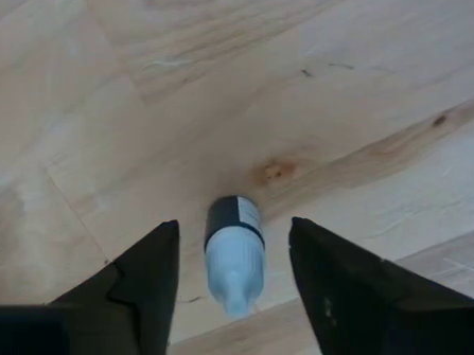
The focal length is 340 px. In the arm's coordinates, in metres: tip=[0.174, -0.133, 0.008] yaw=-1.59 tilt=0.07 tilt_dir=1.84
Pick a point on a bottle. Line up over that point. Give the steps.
Bottle: pixel (233, 237)
Spot straight below the gripper: (231, 227)
Gap right in the image ≈ 0.000 m
Gap up in the image ≈ 0.004 m
Image right, in the arm's axes = (cos(yaw), sin(yaw)) = (cos(-1.59), sin(-1.59)) = (-0.019, -1.000)
Image up, in the arm's axes = (-sin(yaw), cos(yaw)) = (1.000, -0.019)
Move = gap right × image right + gap up × image up = 0.000 × (-0.019, -1.000) + 0.004 × (1.000, -0.019) = (0.004, 0.000) m
Goal = tip + move = (0.174, -0.133) + (0.004, 0.000) = (0.178, -0.133) m
Distance to move = √(0.004² + 0.000²) = 0.004 m
Lined up before moving (within 0.02 m)? 0.004 < 0.02, so yes
